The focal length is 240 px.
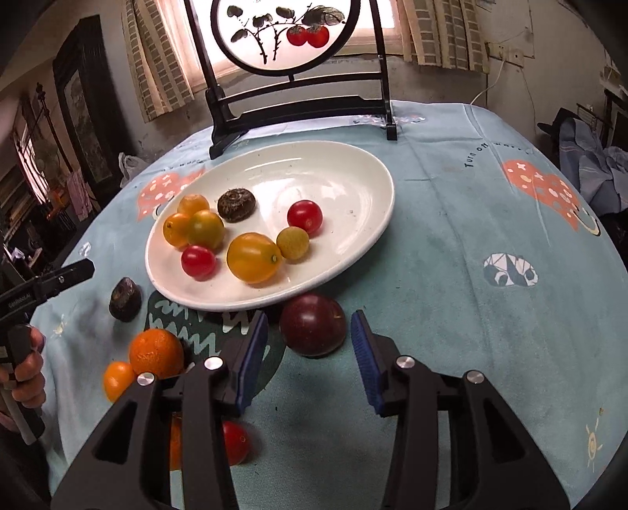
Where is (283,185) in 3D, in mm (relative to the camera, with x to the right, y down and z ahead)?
(-33, -86, 284)

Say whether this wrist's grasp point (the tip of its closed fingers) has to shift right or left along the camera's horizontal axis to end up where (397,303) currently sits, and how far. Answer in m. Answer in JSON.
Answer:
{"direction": "right", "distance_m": 0.059}

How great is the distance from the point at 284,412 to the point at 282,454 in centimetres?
2.8

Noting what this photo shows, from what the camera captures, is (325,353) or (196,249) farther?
(196,249)

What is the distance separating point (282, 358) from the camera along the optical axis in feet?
0.485

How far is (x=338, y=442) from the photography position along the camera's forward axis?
103mm

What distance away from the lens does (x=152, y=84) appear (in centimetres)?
71.6

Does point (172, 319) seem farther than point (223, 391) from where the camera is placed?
Yes

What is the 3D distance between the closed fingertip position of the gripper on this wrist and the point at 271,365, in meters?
0.047

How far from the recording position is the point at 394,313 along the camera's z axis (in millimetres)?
152

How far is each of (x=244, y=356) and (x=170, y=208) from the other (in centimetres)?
24.8

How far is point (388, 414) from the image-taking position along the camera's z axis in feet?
0.210

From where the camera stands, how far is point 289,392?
132 millimetres

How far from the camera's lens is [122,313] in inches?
7.17

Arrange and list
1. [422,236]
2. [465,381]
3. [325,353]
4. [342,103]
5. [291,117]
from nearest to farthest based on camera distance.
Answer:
1. [465,381]
2. [325,353]
3. [422,236]
4. [342,103]
5. [291,117]

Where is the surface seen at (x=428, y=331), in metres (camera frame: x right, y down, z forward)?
(0.075, 0.048, 0.136)

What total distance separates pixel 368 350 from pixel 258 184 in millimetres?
261

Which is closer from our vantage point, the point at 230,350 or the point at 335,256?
the point at 230,350

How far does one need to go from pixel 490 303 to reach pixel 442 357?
54mm

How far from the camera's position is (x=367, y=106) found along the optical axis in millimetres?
380

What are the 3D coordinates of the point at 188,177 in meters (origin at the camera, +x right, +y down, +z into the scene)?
(-0.221, -0.142, 0.379)

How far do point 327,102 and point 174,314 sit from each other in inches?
16.91

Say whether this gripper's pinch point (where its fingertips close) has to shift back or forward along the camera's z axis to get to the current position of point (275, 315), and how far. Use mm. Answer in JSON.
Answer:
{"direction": "forward", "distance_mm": 41}

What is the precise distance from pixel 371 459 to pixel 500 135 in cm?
50.0

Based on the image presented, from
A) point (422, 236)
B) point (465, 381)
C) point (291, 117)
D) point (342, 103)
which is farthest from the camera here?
point (291, 117)

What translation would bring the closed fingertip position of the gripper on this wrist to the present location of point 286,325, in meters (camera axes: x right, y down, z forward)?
(-0.015, 0.003, 0.005)

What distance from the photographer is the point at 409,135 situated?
344 millimetres
